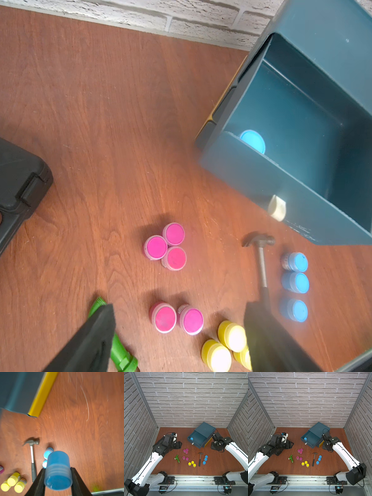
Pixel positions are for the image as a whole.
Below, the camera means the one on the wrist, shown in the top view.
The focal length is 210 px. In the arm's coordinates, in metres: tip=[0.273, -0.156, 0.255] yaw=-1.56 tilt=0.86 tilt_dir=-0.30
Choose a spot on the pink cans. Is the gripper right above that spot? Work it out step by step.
Pink cans: pixel (165, 246)
Where the gripper would land: (127, 282)
Gap right in the picture ≈ 0.048 m
Gap up in the picture ≈ 0.047 m
Picture right, in the arm's axes = (cos(yaw), sin(yaw)) = (cos(-1.56), sin(-1.56)) = (0.011, -1.000)
Picture up, in the arm's axes = (-sin(yaw), cos(yaw)) = (1.000, 0.011)
Move = gap right · picture right + gap up · picture up = 0.048 · (0.011, -1.000) + 0.047 · (1.000, 0.011) = (0.048, -0.047) m
Target = tip + move = (0.273, -0.156) + (0.048, -0.047) = (0.321, -0.203) m
Length of the move = √(0.048² + (-0.047)²) = 0.067 m
Lined up (within 0.02 m)? 0.067 ≥ 0.02, so no
